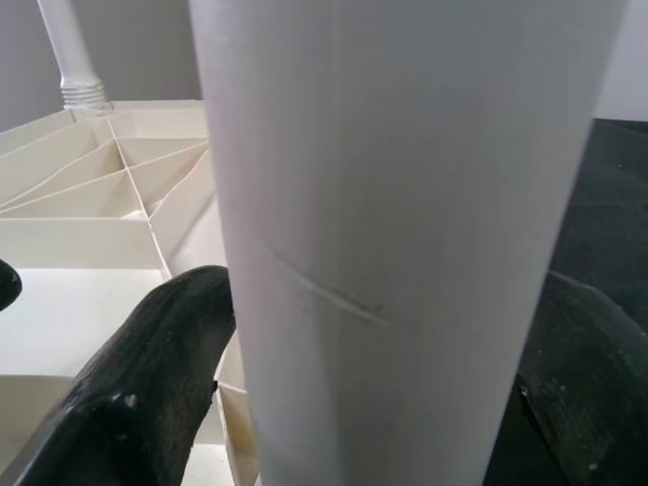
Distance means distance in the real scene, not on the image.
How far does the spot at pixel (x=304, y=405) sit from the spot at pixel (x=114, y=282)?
21.5cm.

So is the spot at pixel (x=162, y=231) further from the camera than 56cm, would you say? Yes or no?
No.

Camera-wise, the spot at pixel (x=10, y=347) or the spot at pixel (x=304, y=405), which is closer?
The spot at pixel (x=304, y=405).

